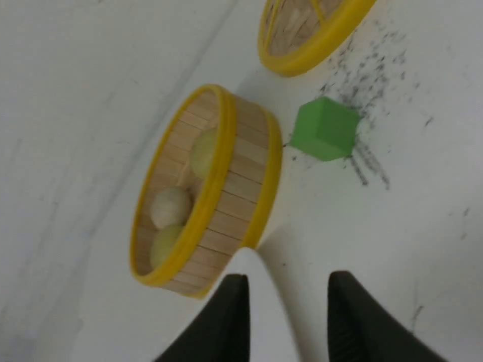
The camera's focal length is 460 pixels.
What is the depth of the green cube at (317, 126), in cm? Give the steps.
Physical size ≈ 4.6 cm
Opposite edges: (295, 120), (354, 137)
Size in pixels = √((354 - 295)² + (137 - 120)²) = 61 px
Distance = focal length × physical size / size in pixels = 460 × 4.6 / 61 = 34.7 cm
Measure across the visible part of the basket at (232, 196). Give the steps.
Physical size ≈ 19.6 cm
Opposite edges: (172, 290), (243, 99)
Size in pixels = √((243 - 172)² + (290 - 99)²) = 204 px
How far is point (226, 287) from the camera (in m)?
0.106
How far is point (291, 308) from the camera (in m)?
0.333
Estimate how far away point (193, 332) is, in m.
0.086
